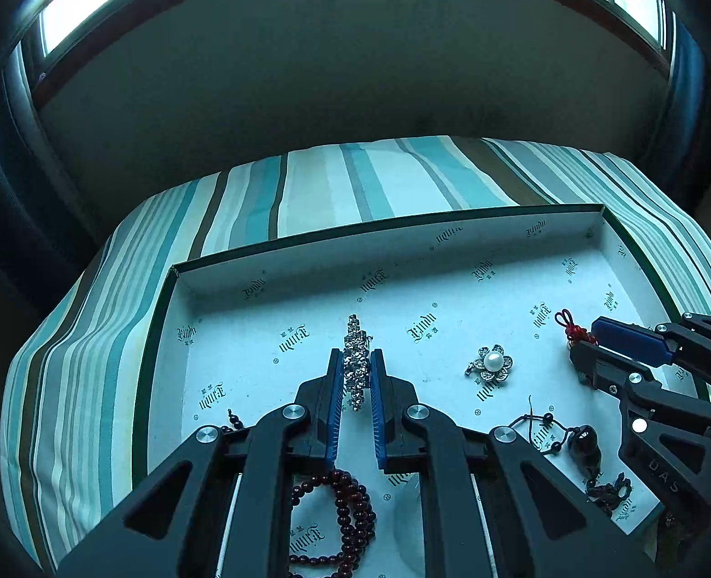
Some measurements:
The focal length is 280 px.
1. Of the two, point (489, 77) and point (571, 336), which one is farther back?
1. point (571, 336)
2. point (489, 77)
2. point (489, 77)
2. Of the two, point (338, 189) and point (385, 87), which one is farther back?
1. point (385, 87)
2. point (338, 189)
1. point (385, 87)
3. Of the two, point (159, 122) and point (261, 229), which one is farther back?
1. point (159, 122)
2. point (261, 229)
1. point (159, 122)
